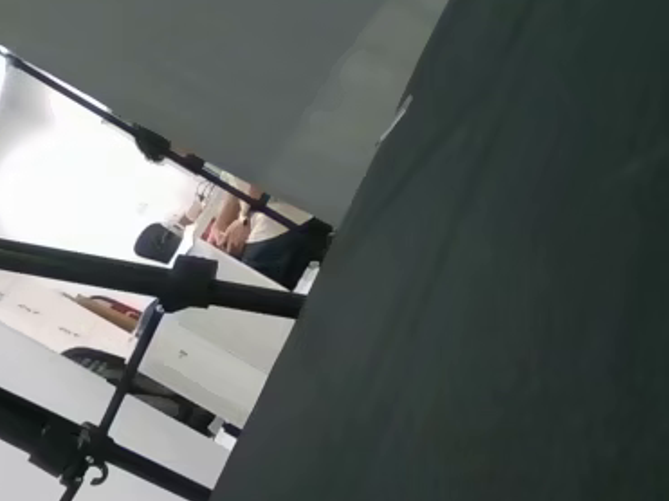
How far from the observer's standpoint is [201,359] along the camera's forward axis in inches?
87.11

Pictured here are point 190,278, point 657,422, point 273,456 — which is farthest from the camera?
point 190,278

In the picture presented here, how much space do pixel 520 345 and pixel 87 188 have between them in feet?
17.627

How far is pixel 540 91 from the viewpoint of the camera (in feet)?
1.486

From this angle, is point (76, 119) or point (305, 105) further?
point (76, 119)

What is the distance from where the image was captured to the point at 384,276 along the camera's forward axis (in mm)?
523

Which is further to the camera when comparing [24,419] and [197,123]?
[197,123]

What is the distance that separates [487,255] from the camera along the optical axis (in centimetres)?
38.5

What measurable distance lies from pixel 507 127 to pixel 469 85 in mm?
145

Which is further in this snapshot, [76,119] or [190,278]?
[76,119]

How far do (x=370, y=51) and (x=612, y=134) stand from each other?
151.4 cm

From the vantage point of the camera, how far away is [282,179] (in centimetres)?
219.1

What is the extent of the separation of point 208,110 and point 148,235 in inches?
136.07

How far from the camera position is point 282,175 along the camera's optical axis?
2.180 metres

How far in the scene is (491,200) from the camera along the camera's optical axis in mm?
424

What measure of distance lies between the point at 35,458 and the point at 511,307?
1.875 ft

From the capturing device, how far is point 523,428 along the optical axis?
270mm

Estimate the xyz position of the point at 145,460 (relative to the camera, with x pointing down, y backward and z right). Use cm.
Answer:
(18.0, -92.4, -16.2)

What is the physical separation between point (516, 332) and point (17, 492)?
1.635 metres

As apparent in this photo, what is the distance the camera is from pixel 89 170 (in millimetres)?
5507

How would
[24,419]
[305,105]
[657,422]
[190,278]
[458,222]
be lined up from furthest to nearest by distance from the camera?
1. [305,105]
2. [24,419]
3. [190,278]
4. [458,222]
5. [657,422]

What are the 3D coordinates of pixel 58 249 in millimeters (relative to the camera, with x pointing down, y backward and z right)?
(-1, -754, -191)

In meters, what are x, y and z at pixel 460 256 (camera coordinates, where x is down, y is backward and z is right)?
(0.003, -0.419, 0.047)
